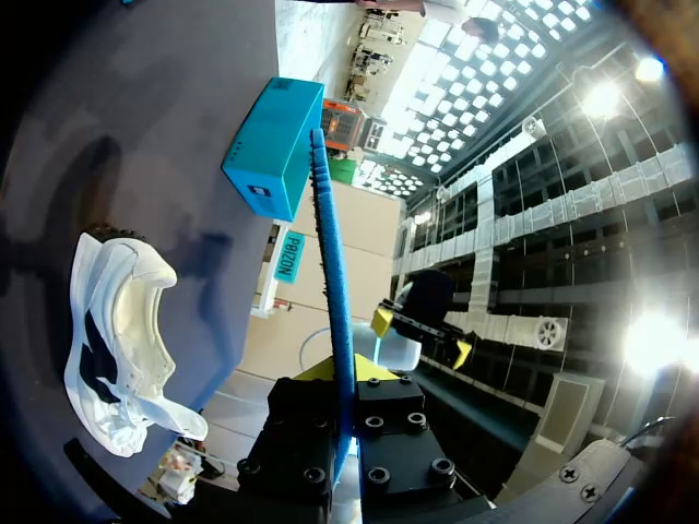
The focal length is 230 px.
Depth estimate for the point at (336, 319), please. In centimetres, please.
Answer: around 8.2 cm
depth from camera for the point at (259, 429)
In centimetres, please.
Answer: around 188.0 cm
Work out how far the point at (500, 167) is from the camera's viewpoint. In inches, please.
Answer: around 174.2 in
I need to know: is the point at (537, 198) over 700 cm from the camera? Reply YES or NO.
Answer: NO
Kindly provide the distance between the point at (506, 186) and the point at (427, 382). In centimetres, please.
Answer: around 528.0 cm
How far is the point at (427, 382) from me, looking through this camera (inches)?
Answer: around 199.8 in
